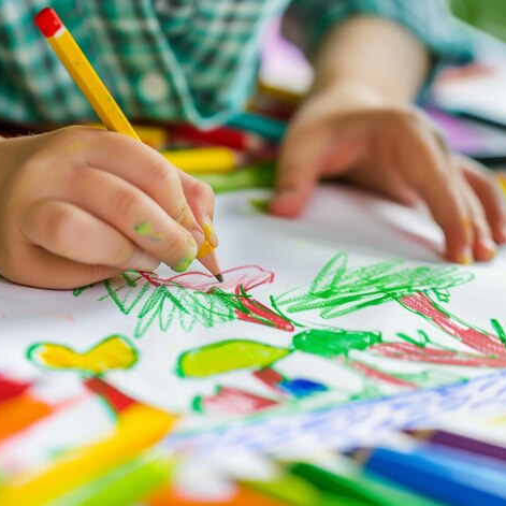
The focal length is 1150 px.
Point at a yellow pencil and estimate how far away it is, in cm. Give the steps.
Position in the image: (101, 100)
Edge pixels: (41, 10), (221, 280)
Size in the image = √((221 − 41)² + (280 − 10)²) = 324 px
Physical size ≈ 12.0 cm
Depth = focal length × physical size ÷ size in the image = 1150 × 12.0 ÷ 324 = 42.6 cm
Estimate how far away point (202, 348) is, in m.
0.405
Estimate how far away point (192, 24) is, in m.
0.616
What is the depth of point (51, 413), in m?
0.363
